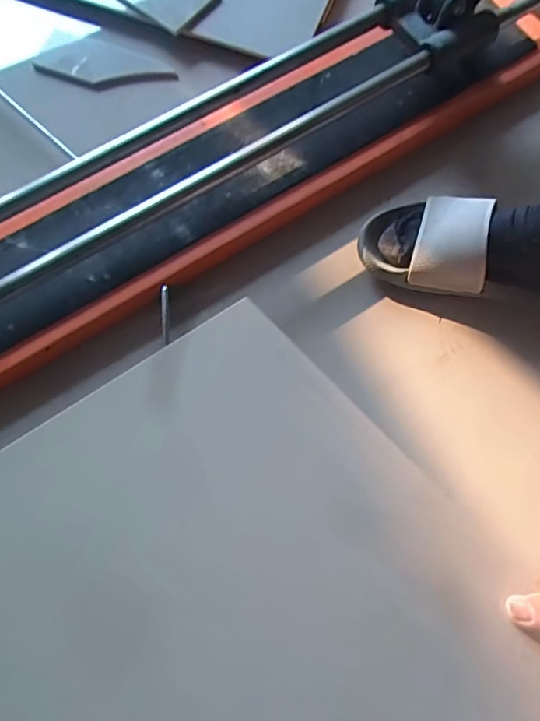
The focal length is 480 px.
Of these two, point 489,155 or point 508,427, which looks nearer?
point 508,427

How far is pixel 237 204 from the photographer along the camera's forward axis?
1.736 ft

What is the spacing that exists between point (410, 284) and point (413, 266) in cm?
2.5

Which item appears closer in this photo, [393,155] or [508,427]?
[508,427]

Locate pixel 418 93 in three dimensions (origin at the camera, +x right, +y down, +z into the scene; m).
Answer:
(0.169, -0.304, 0.543)

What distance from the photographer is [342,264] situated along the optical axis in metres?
0.55

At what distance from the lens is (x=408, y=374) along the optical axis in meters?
0.52

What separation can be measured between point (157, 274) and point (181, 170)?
5.10 inches

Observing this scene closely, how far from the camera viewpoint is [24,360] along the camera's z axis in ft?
1.60

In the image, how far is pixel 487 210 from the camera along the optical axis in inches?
19.17

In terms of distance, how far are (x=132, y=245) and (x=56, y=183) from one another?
9.0 centimetres

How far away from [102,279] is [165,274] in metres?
0.07

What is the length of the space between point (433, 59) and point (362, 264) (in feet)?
0.75

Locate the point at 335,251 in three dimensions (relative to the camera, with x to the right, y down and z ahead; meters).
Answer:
(0.075, -0.124, 0.545)

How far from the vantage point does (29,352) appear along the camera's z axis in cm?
48.7

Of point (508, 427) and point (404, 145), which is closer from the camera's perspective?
point (508, 427)

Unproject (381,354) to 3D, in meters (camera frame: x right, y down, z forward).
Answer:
(0.122, -0.006, 0.519)

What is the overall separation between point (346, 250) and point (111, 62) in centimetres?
39.1

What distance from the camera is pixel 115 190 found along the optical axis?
529mm

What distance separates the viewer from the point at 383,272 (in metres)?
0.52

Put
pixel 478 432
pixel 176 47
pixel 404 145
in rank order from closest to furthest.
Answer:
pixel 478 432 → pixel 404 145 → pixel 176 47

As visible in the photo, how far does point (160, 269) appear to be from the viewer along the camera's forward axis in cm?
51.0

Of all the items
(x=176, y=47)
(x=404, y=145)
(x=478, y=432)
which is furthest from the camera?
(x=176, y=47)
